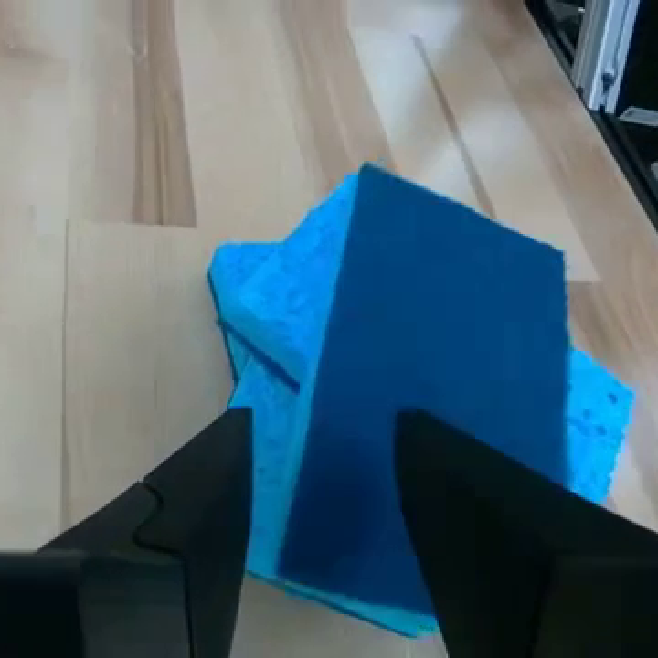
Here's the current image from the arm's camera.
gripper-frame in-plane TCP move to the top sponge near column 439, row 329: right by 2.7 cm, then up by 1.1 cm
the top sponge near column 439, row 329 forward distance from tips along the approach axis: 2.8 cm
